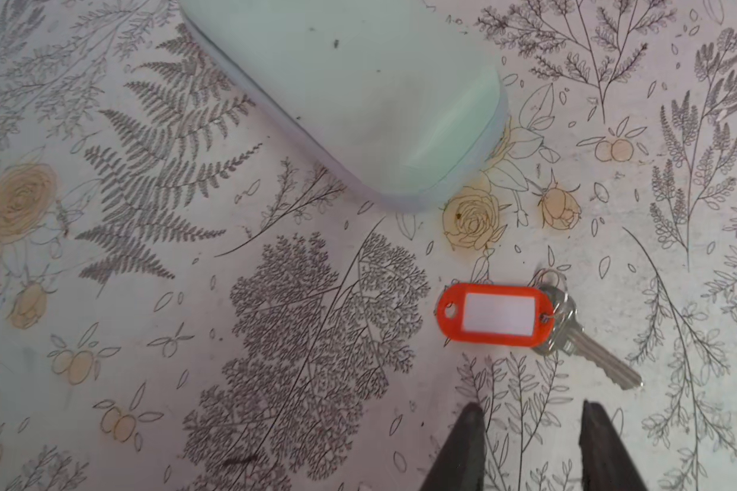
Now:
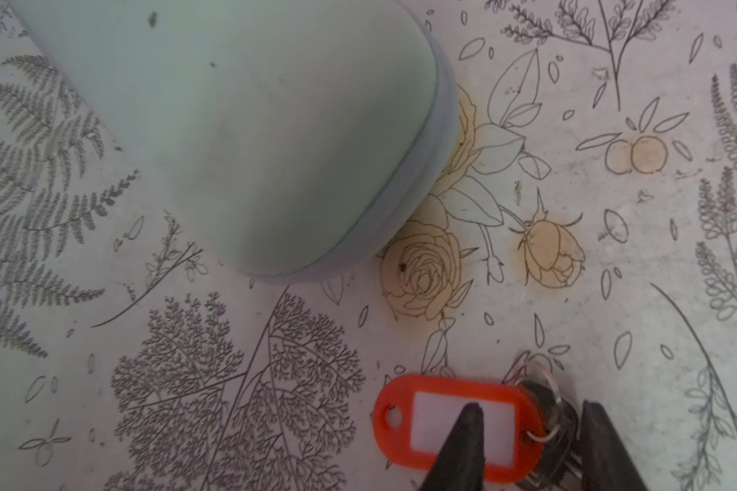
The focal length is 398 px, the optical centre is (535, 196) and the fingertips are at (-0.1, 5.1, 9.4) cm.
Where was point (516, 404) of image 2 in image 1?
[536, 297]
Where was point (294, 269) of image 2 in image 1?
[414, 192]
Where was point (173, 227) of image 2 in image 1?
[284, 187]
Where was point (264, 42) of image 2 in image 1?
[409, 61]
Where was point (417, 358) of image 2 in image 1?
[467, 274]
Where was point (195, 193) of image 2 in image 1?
[367, 141]
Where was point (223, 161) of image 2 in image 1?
[386, 124]
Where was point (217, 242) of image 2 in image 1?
[371, 172]
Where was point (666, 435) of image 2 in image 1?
[630, 317]
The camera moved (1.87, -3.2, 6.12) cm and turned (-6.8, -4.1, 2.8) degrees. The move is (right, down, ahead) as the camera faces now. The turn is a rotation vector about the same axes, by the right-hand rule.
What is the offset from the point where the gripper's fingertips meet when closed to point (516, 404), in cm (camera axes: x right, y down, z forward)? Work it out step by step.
Match in image 1: (536, 297)
Lens distortion: small
Corrected for the turn = (536, 297) rotated by (6.8, 4.1, -2.8) degrees = (568, 247)
Disparity in y = 247 - 404 = -157 px
Pixels from centre = 247 - 196 = 51 px
Depth = (focal length · move down - pixels from centre · move ahead) / disparity = (398 · (-3.2) - 51 · 6.12) / (-157) = (-1273.6 - 312.12) / (-157) = -1585.72 / (-157) = 10.1 cm
Right of the camera ≈ -0.5 cm
Down from the camera ≈ 4.9 cm
From the fingertips = (right, down, depth) - fingertips = (-0.5, 4.9, 10.1) - (-0.1, 5.1, 9.4) = (-0.4, -0.2, 0.7) cm
Between the fingers? maybe
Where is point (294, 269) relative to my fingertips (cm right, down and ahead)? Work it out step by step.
Match in image 1: (414, 192)
Lens distortion: small
Corrected for the turn = (414, 192) rotated by (6.8, 4.1, -2.8) degrees = (443, 150)
Disparity in x = 443 - 294 = 149 px
Pixels from centre = 443 - 535 = -92 px
Depth = (focal length · move right - pixels from centre · move ahead) / disparity = (398 · 1.87 - (-92) · 6.12) / 149 = (744.26 - (-563.04)) / 149 = 1307.3 / 149 = 8.8 cm
Right of the camera = (x - centre x) · depth / focal length = (294 - 535) · 8.8 / 398 = -5.3 cm
Down from the camera = (y - centre y) · depth / focal length = (269 - 196) · 8.8 / 398 = 1.6 cm
From the fingertips = (right, down, depth) - fingertips = (-5.3, 1.6, 8.8) - (-0.1, 5.1, 9.4) = (-5.2, -3.5, -0.6) cm
Between the fingers? no
